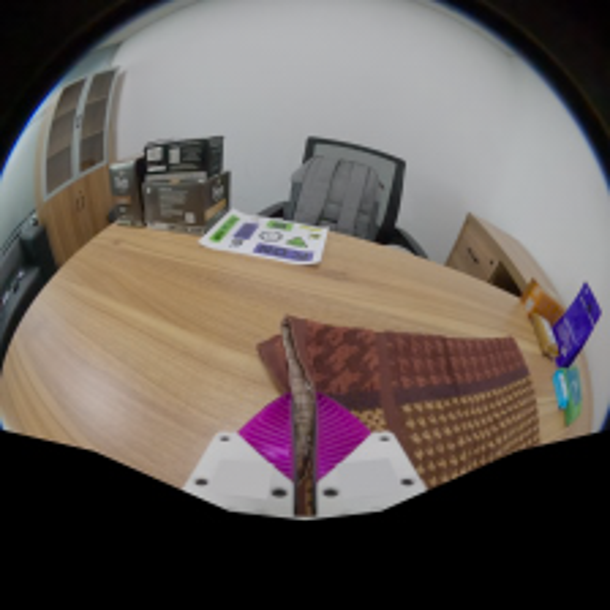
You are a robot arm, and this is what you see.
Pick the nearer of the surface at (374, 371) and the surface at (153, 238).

surface at (374, 371)

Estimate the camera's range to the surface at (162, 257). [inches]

12.3

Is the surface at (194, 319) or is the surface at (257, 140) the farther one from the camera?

surface at (257, 140)

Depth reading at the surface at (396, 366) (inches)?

8.5

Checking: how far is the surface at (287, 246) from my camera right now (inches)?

14.7

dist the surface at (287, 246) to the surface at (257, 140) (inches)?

51.6

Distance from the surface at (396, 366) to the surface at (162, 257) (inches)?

13.7

